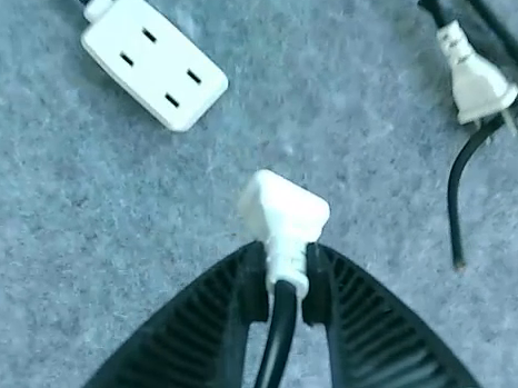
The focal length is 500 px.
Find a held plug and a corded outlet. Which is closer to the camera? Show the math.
Held plug: at (282, 209), depth ≈ 12.9 cm
Corded outlet: at (155, 61), depth ≈ 18.4 cm
Compare the depths: 12.9 < 18.4
Answer: held plug
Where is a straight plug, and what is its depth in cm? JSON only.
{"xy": [476, 83], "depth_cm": 20.1}
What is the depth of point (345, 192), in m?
0.213
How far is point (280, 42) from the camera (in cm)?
20.6
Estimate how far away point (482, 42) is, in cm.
21.2
